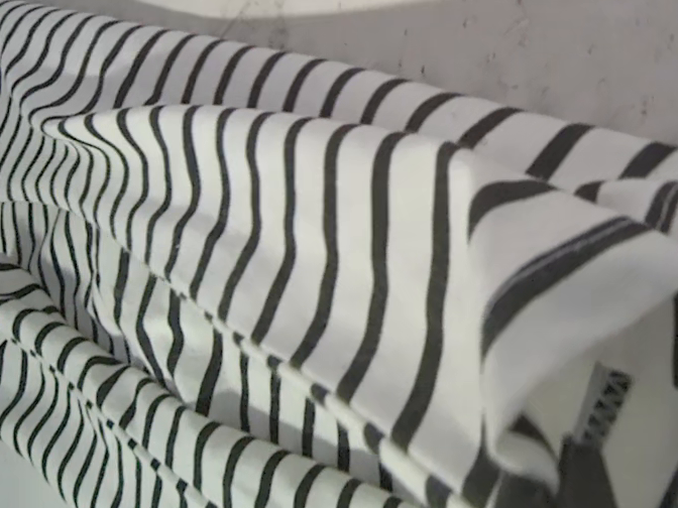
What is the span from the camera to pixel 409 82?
185mm

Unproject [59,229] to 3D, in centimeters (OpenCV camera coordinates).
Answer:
(-12.2, -1.6, 37.5)

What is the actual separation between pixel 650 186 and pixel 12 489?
0.454m

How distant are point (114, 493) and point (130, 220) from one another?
115 mm

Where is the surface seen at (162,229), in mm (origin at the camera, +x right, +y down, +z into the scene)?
(-61, -12, 289)

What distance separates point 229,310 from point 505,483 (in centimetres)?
17.4

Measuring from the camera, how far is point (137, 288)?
316 mm

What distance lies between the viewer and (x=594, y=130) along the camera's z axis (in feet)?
0.462

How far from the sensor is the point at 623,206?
0.425 feet

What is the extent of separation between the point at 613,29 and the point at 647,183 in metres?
0.033

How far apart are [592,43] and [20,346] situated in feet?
1.103

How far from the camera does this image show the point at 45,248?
39.2 cm

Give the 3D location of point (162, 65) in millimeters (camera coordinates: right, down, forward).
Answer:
(-63, -68, 279)

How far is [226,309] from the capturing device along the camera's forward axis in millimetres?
257

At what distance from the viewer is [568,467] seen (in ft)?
0.292

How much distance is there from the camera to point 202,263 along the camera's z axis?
267 millimetres

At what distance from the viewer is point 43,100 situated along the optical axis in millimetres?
357
